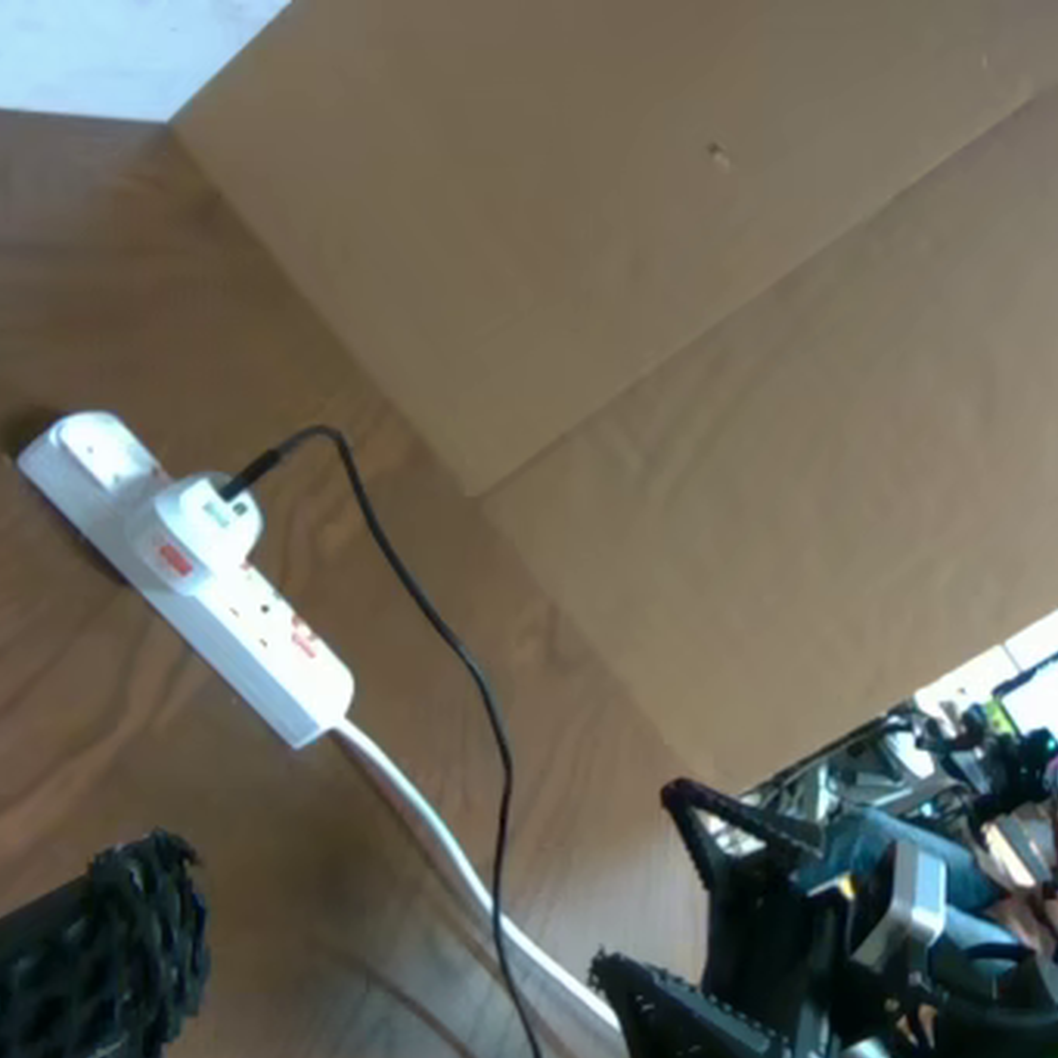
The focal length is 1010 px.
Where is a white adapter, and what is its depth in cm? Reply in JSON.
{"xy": [172, 532], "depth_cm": 48.6}
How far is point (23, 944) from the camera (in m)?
0.07
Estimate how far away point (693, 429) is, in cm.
92.5
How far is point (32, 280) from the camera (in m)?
0.58
